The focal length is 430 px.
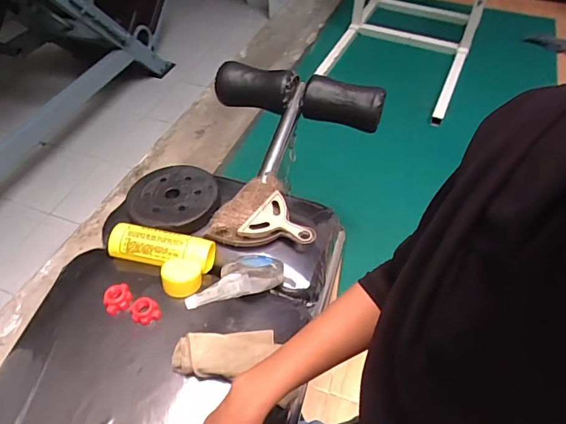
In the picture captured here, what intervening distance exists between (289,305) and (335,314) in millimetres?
290

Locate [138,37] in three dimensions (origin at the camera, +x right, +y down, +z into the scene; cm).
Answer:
(-77.2, -93.3, 230.9)

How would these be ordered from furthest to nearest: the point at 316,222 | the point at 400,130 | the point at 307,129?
the point at 400,130 → the point at 307,129 → the point at 316,222

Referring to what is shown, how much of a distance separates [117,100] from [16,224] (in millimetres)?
891

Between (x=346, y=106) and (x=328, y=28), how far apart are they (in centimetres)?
116.1

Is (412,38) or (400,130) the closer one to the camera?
(400,130)

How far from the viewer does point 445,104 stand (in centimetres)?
192.2

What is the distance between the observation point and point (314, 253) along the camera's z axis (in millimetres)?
862

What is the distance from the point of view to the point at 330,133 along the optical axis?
1.668 meters

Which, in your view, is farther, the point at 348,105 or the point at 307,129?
the point at 307,129

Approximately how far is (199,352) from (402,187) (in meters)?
1.553

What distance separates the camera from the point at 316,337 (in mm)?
447

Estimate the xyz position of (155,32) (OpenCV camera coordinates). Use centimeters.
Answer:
(-66.5, -93.6, 226.2)

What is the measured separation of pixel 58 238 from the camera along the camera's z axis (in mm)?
1950

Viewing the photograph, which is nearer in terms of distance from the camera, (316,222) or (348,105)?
(316,222)

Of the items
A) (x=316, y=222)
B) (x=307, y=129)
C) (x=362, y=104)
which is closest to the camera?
(x=316, y=222)

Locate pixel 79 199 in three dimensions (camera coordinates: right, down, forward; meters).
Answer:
(-0.951, -0.060, 2.026)

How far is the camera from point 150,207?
85.4 centimetres

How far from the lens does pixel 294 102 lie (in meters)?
1.219

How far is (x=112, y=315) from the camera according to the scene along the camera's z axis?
2.264 ft

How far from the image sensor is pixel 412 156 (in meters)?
1.929

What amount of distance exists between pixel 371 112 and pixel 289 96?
0.233 m

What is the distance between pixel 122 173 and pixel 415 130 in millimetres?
1400
